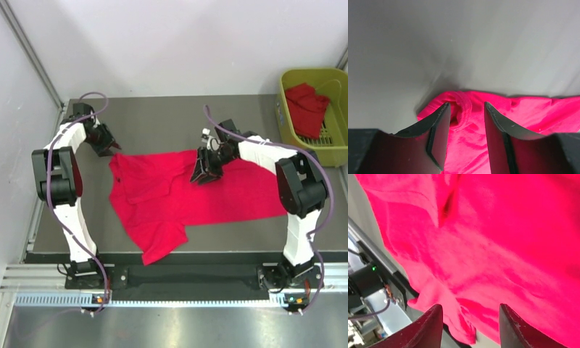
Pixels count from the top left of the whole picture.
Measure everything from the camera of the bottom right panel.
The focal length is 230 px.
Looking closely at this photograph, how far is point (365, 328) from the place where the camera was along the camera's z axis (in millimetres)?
3397

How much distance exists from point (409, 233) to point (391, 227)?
0.04m

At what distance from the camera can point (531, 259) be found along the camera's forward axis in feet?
0.56

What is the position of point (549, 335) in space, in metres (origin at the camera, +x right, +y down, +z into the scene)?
(0.075, 0.066, 0.195)

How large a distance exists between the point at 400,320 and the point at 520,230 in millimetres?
549

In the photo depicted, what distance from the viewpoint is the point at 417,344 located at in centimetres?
8.2

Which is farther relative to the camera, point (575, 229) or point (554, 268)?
point (554, 268)

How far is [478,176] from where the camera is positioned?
173 millimetres

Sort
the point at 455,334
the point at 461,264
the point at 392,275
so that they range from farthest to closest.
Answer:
the point at 392,275 → the point at 455,334 → the point at 461,264

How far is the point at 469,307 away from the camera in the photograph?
278 mm

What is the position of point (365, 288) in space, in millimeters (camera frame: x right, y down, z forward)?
(-210, 60, 500)

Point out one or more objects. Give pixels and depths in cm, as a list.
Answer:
- red cloth [553,221]: 14.1 cm

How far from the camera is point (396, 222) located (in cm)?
32.2

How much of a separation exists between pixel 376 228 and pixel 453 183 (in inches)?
10.73

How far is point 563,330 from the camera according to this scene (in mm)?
179

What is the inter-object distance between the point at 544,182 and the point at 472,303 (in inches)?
6.83

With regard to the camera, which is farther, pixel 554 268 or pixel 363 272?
pixel 363 272

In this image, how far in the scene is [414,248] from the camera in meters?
0.32
